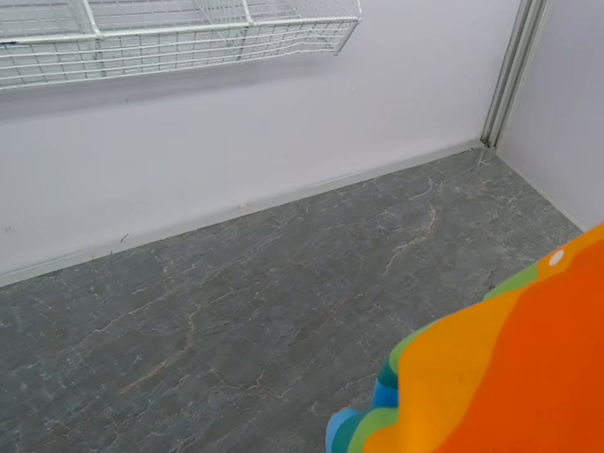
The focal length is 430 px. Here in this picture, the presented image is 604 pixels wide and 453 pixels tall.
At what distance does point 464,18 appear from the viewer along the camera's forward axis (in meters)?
0.686

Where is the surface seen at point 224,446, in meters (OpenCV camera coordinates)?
(-0.073, 0.207, 0.448)

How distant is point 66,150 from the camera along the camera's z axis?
1.916ft

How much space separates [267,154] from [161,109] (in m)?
0.150

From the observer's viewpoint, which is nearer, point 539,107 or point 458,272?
point 458,272

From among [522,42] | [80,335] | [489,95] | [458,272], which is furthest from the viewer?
[489,95]

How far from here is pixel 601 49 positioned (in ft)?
2.008

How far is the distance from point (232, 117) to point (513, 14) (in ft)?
1.673

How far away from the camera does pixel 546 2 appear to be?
68.3 centimetres

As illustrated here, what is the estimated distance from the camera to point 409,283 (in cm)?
58.5

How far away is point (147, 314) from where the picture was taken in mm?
566

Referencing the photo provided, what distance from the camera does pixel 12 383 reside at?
51.4 cm

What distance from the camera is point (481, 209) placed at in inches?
27.18

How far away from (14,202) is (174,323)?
216 millimetres

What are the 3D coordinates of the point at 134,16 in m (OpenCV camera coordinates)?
(-0.160, -0.199, 0.528)

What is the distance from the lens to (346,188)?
2.394 feet

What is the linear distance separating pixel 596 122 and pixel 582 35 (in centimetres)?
13.3

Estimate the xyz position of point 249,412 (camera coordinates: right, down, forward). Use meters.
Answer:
(-0.052, 0.185, 0.471)

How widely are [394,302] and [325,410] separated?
16.6 centimetres

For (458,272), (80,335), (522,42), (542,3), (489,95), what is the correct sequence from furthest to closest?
(489,95), (522,42), (542,3), (458,272), (80,335)

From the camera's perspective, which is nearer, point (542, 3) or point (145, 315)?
point (145, 315)

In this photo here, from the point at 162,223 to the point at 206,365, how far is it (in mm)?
232
